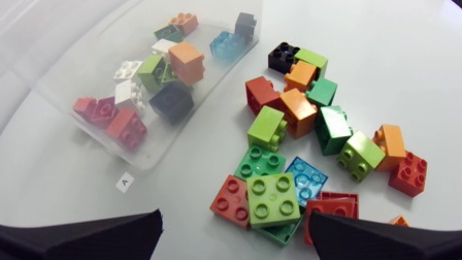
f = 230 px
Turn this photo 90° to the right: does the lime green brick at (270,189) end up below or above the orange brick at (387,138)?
above
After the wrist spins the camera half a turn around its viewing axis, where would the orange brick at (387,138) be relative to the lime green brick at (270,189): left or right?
left
